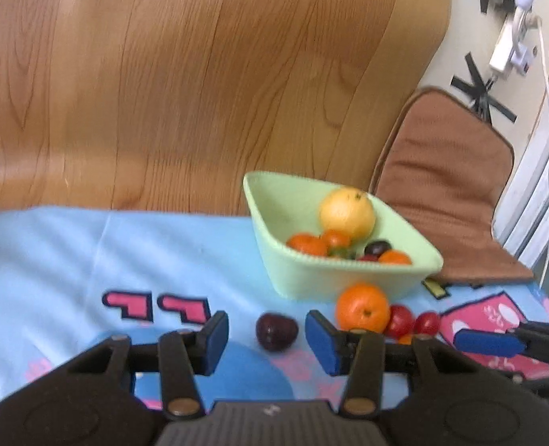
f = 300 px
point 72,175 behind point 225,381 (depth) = 5 inches
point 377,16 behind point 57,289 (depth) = 4 inches
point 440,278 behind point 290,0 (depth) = 3 inches
